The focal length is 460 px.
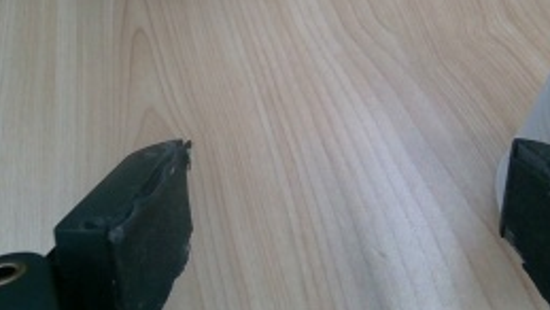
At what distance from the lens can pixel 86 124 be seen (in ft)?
0.76

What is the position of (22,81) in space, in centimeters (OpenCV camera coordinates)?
(-13.3, -3.9, 25.2)

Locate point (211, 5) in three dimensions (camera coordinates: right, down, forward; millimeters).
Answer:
(-36, -86, 266)

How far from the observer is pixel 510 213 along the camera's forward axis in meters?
0.09

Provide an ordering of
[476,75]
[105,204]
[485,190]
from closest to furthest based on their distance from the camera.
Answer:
[105,204], [485,190], [476,75]

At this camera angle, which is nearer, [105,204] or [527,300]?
[105,204]

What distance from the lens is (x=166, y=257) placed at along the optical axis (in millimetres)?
88

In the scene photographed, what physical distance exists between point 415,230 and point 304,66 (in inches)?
3.93

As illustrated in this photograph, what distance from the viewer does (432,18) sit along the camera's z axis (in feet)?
0.79

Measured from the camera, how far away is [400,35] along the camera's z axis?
23.7 centimetres

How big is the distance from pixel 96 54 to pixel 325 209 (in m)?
0.15

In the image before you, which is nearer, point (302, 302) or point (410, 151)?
point (302, 302)

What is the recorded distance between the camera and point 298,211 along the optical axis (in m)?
0.19

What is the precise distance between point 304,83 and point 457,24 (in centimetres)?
8.9

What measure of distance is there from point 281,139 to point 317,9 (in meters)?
0.09

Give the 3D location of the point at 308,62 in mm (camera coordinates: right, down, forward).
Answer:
(18, -47, 235)

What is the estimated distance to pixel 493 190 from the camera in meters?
0.19

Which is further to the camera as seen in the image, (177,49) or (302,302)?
(177,49)

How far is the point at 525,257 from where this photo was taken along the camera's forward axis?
0.09m

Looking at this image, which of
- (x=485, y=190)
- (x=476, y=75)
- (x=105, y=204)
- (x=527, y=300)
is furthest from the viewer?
(x=476, y=75)

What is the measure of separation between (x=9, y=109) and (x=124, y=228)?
0.686 feet

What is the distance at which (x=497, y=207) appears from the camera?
0.18m

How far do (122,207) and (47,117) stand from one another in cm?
18.8
